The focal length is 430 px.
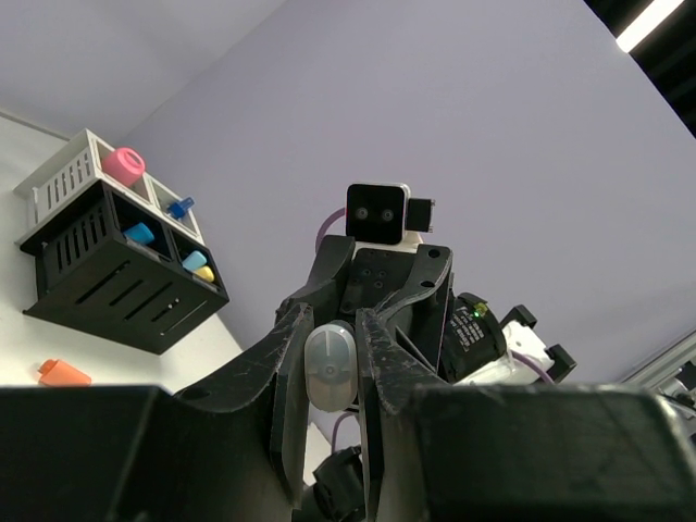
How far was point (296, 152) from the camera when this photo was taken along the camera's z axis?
86.8 cm

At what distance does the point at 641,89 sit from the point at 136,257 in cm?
91.1

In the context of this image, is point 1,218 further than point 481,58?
No

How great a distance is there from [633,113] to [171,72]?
89.7cm

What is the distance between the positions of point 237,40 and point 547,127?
0.648 m

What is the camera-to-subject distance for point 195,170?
2.923 feet

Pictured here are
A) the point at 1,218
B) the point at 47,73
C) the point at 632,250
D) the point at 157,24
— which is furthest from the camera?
the point at 632,250

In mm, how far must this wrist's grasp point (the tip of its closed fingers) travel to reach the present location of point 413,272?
103

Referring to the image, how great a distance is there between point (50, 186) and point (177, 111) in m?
0.428

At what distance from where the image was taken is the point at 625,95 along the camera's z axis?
0.800m

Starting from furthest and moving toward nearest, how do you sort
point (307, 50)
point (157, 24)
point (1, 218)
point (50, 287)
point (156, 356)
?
point (307, 50) → point (157, 24) → point (156, 356) → point (1, 218) → point (50, 287)

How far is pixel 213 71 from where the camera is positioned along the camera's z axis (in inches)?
34.85

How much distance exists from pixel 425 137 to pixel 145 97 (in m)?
0.568

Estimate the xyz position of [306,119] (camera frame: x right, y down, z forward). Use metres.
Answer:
(-0.092, -0.301, 0.865)

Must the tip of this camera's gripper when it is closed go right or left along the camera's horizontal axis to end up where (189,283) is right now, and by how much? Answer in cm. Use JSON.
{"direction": "left", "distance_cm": 18.9}

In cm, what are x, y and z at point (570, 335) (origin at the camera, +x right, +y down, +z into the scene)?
(42.7, 13.3, 82.3)

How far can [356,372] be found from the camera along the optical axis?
8.7cm

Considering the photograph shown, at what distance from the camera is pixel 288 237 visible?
873 millimetres

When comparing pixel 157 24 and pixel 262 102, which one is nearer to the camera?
pixel 157 24

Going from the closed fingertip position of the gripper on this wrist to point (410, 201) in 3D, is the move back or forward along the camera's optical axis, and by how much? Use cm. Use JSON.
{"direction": "forward", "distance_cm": 14.6}

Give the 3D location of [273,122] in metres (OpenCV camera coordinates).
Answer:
(-0.159, -0.297, 0.873)

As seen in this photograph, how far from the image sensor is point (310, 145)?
865mm

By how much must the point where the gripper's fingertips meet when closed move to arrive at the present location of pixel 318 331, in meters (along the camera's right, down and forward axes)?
(-0.003, 0.001, -0.037)

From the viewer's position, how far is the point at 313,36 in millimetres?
861

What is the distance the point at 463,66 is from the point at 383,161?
0.242 m

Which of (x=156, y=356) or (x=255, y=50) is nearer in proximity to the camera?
(x=156, y=356)

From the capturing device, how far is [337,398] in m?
0.106
